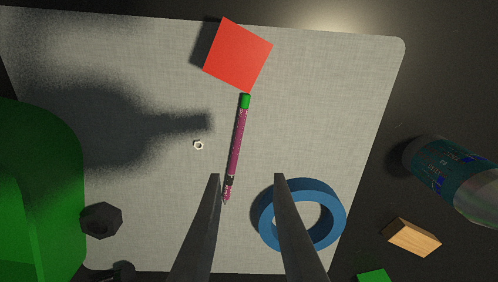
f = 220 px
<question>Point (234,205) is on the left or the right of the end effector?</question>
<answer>left</answer>
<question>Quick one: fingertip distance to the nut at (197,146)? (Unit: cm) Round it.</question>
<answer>The nut at (197,146) is 13 cm away.</answer>
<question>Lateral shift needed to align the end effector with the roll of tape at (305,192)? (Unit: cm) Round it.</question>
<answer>Should be 7 cm right.</answer>
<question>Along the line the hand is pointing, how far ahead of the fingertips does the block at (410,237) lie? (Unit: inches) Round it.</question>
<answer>4 in from the fingertips.</answer>
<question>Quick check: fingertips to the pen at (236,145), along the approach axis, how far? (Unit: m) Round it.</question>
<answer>About 0.11 m along the axis.</answer>
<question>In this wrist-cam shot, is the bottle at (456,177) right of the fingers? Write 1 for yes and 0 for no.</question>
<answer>1</answer>
